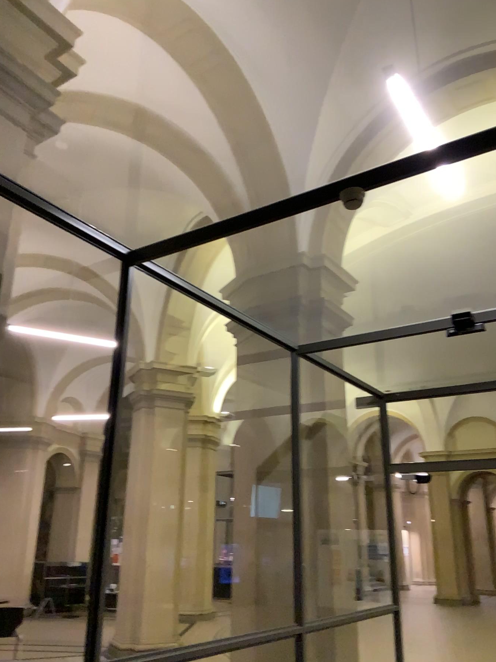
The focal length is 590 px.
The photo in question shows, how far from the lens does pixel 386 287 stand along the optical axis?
3.82m

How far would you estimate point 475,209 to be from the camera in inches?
115

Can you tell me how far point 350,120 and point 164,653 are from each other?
108 inches

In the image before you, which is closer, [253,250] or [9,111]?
[9,111]

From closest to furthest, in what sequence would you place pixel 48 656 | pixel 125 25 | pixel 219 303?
pixel 125 25 → pixel 48 656 → pixel 219 303

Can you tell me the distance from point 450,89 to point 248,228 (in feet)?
3.82

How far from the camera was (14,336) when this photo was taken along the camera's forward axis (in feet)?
10.5

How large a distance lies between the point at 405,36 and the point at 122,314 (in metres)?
1.98

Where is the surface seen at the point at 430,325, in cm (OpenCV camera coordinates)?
(134, -4, 433)

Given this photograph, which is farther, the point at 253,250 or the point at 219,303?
the point at 219,303

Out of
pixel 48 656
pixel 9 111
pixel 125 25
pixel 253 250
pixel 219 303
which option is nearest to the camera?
pixel 125 25

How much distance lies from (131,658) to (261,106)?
2603 mm

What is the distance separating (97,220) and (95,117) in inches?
33.8

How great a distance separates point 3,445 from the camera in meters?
3.12

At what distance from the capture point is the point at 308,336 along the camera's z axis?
468 centimetres

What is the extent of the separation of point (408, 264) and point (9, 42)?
2.39 meters

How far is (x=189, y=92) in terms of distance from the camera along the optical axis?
2.20 metres

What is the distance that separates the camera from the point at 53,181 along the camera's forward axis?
2.87 metres

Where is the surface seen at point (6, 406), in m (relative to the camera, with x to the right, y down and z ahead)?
(-1.31, 0.41, 3.18)

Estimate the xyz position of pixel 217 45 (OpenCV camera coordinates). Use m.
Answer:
(-0.10, -0.97, 2.00)

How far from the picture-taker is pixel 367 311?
13.8 ft

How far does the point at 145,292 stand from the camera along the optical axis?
3508mm

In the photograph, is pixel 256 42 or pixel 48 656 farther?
pixel 48 656
